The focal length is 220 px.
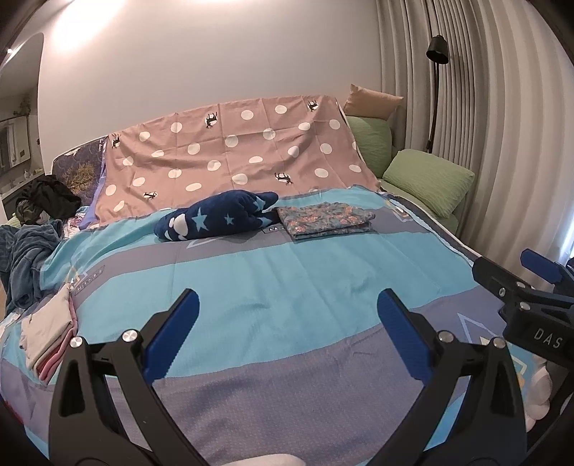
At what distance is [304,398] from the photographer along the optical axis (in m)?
0.184

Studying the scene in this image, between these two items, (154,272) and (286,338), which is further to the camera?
(154,272)

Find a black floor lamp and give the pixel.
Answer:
[438, 54]

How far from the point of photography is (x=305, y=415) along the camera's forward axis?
0.536ft

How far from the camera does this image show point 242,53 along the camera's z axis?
1017 mm

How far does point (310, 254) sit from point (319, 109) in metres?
1.064

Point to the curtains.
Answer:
(484, 90)

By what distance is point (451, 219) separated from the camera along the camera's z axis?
2.800ft

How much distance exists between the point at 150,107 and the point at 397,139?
1.651 m

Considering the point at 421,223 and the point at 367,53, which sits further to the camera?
the point at 367,53

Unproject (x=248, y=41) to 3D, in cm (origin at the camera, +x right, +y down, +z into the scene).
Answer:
(-23.8, -115.9, 98.8)

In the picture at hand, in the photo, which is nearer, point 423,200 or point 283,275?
point 283,275

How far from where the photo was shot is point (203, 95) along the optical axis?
105.9cm

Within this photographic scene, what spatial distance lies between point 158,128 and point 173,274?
3.335 feet

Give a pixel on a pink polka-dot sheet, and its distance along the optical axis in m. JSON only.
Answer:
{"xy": [233, 158], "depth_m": 1.026}

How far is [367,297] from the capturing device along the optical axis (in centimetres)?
32.4

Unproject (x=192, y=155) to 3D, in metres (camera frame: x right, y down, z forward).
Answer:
(-0.471, -0.365, 0.998)

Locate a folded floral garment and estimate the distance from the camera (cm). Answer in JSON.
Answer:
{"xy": [327, 219], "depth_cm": 54.7}

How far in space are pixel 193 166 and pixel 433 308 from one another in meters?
1.062

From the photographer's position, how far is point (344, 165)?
1.101 metres

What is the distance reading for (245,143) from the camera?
1.071m
